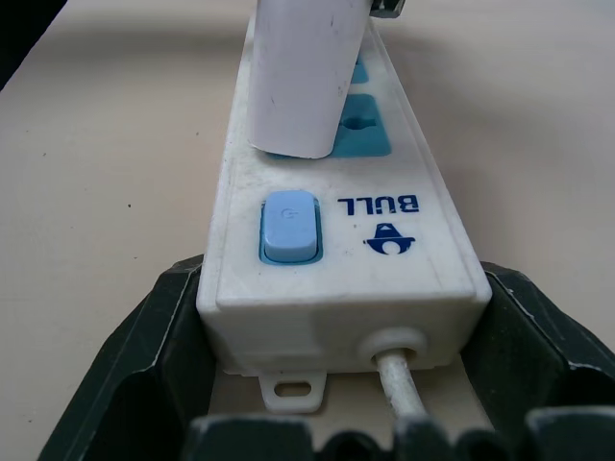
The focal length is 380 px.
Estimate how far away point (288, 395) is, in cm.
8.8
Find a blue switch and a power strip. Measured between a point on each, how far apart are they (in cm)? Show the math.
Blue switch: at (289, 225), depth ≈ 7.6 cm
Power strip: at (379, 273), depth ≈ 7.2 cm
Difference in the image plane ≈ 1.9 cm
Depth difference = 7.6 − 7.2 = 0.4 cm
Total distance = √(difference in the image plane² + depth difference²) = √(1.9² + 0.4²) = 1.9 cm
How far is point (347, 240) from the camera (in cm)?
7.7
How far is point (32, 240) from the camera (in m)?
0.121
